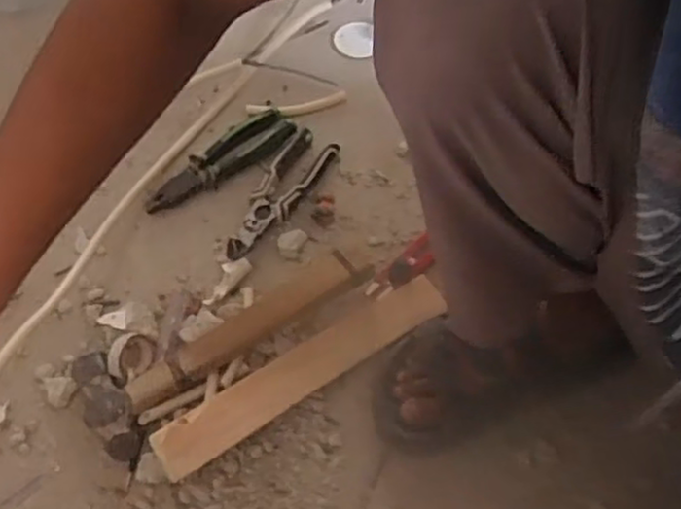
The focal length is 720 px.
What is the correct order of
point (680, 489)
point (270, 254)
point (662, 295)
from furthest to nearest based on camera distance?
point (270, 254) > point (680, 489) > point (662, 295)

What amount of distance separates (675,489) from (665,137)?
0.451 meters

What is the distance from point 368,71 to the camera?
0.880 m

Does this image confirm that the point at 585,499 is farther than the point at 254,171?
No

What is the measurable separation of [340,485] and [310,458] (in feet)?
0.120

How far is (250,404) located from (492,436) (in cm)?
22.4

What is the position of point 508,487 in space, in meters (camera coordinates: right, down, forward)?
(0.149, 0.207, 0.639)

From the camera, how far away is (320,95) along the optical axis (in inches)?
34.83

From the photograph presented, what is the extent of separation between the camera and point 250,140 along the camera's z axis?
81.4cm

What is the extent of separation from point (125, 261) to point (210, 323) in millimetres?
126

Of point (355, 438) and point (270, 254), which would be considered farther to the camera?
point (270, 254)

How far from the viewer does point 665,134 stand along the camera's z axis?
0.276 meters

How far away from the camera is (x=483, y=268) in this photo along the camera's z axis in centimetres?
47.6

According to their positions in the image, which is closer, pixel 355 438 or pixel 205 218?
pixel 355 438

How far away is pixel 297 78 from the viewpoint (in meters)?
0.868

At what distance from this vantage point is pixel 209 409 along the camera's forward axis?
647mm

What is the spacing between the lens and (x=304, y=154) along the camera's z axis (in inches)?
32.11

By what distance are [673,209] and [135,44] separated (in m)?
0.270

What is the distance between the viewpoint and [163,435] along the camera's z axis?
2.070 ft

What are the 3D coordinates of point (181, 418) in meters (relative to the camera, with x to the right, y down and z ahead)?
(-0.144, 0.148, 0.648)

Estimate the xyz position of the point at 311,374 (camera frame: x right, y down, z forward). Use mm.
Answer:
(-27, 113, 675)

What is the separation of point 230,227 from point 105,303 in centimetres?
15.1

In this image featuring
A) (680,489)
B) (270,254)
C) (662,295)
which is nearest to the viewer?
(662,295)
